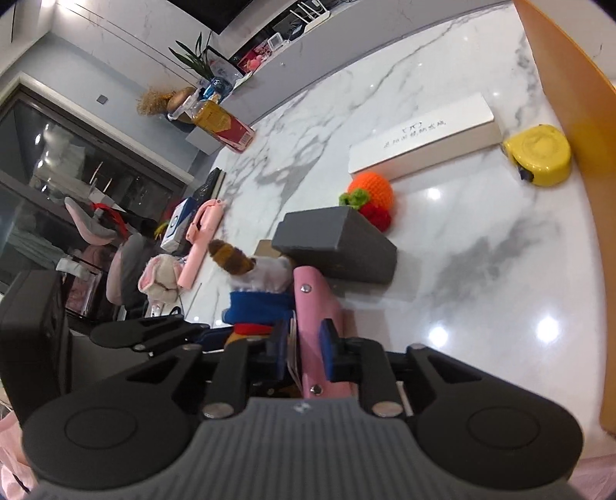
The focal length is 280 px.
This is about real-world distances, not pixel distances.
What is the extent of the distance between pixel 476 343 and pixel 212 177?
621mm

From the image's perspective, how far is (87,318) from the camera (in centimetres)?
171.8

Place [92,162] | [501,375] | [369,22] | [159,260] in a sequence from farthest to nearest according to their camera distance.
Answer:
[92,162]
[369,22]
[159,260]
[501,375]

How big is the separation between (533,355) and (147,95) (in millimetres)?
2892

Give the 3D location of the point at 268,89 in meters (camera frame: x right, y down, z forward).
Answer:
(-0.247, -1.199, 1.797)

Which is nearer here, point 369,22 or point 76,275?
point 369,22

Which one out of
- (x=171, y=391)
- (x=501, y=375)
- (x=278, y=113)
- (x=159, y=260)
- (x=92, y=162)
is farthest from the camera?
(x=92, y=162)

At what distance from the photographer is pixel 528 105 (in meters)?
0.19

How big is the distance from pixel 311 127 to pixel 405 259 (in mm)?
324

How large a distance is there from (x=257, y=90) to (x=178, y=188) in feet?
4.44

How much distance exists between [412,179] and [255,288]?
181 mm

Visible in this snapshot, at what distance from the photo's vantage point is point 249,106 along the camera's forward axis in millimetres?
1968

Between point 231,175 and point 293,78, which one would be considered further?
point 293,78

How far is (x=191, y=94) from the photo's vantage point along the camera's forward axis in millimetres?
2058

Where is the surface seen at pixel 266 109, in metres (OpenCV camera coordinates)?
(-0.278, -1.125, 1.975)

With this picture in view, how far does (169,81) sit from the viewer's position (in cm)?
202.1

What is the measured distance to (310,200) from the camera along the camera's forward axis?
0.36 metres

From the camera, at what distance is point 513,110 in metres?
0.20

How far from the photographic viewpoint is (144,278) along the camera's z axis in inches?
20.00

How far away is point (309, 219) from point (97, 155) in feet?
10.29

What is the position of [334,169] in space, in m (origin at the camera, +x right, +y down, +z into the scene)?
(0.040, -0.115, 0.358)

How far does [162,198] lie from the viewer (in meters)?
2.72

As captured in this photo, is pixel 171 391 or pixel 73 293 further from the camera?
pixel 73 293
